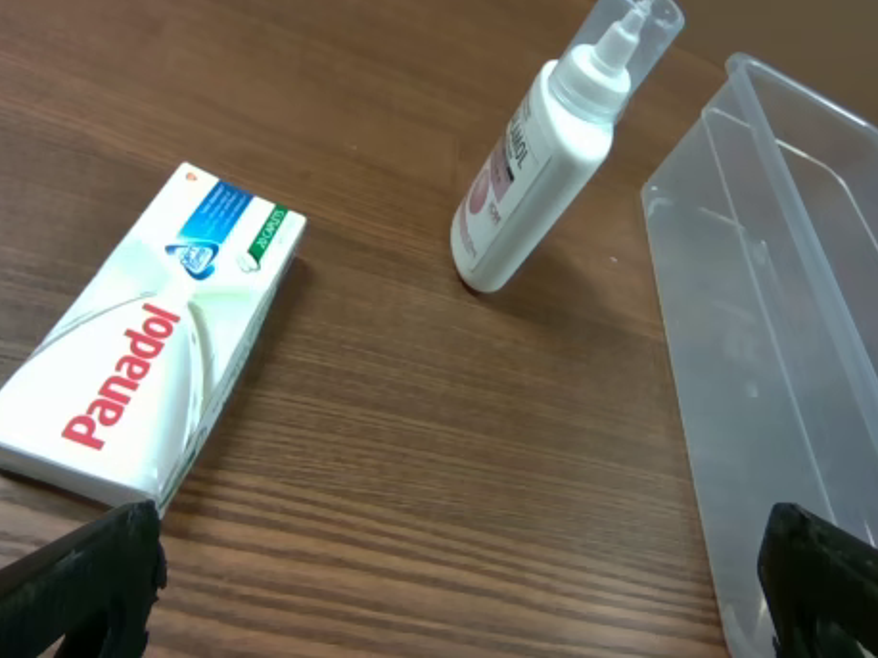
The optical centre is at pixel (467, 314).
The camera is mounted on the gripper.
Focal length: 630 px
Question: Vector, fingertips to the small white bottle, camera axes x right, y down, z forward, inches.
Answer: 1.3, -3.8, 5.4

